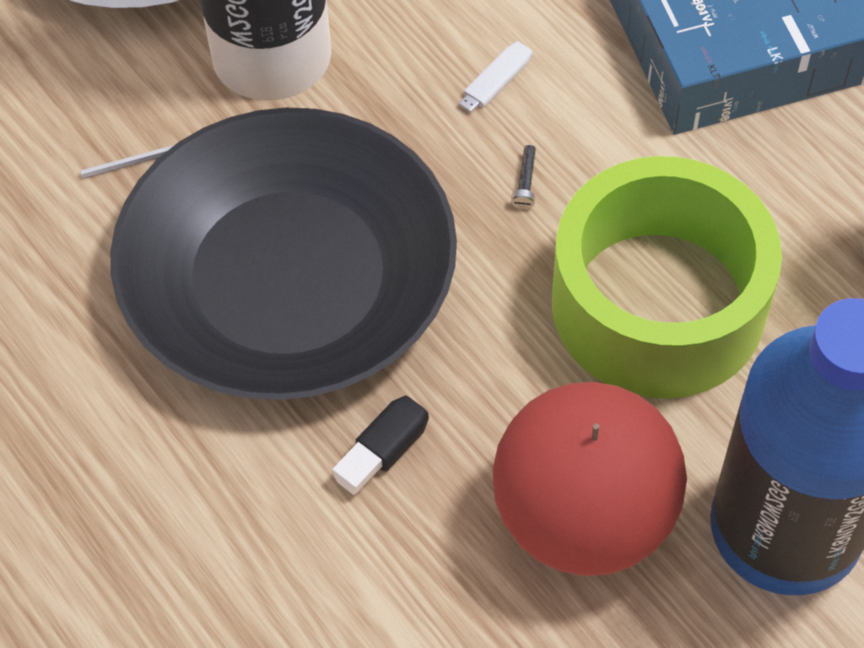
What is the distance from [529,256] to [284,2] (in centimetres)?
16.3

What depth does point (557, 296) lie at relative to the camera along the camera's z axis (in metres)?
0.79

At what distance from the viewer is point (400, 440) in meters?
0.77

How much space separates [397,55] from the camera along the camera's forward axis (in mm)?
894

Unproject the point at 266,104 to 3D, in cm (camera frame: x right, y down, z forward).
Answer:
(-8.2, -10.8, 88.0)

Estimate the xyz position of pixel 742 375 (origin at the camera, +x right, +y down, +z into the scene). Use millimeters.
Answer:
(139, 23, 799)

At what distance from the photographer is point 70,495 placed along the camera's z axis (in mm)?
775

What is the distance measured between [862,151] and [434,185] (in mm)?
210

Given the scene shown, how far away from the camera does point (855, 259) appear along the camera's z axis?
0.83 m

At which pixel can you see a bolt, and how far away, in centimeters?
(525,183), 84.4 centimeters

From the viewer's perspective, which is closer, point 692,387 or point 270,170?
point 692,387

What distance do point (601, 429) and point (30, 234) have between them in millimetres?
303

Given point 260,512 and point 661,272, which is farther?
point 661,272

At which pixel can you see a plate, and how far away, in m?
(283, 253), 0.831 m

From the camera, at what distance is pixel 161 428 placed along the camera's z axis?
791mm

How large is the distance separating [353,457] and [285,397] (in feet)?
0.13

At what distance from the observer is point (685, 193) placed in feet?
2.64

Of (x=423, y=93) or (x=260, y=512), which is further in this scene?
(x=423, y=93)

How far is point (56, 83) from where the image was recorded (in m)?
0.89
